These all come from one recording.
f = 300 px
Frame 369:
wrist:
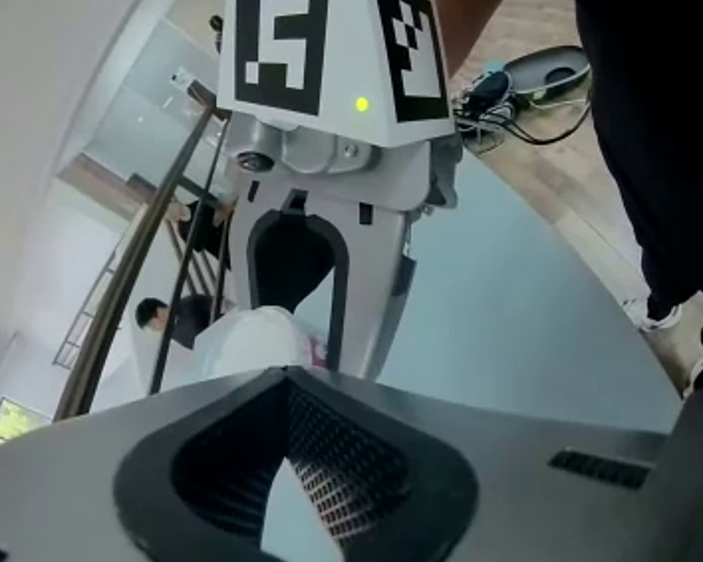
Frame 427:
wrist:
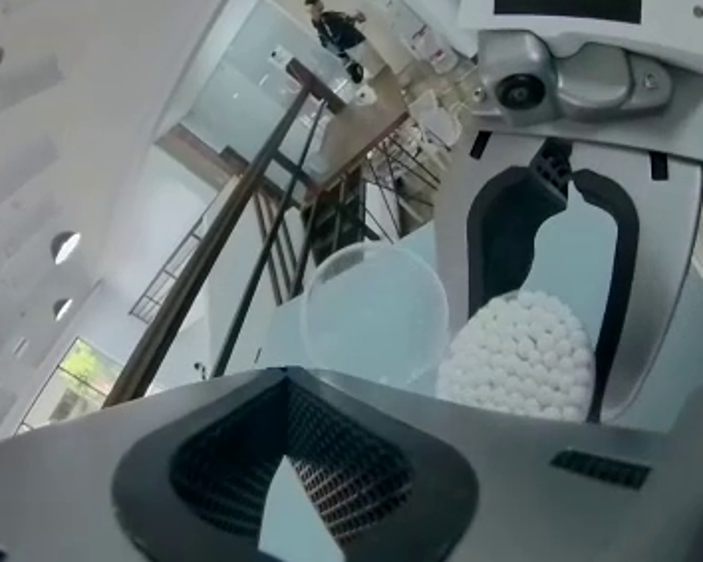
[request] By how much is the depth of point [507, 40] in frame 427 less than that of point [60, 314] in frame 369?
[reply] 374.3 cm
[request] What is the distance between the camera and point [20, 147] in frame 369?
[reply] 187.8 cm
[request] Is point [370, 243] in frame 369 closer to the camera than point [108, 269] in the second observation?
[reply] yes
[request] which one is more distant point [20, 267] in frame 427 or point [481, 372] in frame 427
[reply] point [20, 267] in frame 427
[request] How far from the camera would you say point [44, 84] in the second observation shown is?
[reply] 186.1 cm
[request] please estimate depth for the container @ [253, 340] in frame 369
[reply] 13.1 cm
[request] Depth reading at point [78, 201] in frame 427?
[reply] 352.8 cm
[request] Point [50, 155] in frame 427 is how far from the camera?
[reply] 272.6 cm
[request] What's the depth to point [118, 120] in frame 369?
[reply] 325.1 cm
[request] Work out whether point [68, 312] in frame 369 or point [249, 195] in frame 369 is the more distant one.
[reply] point [68, 312] in frame 369
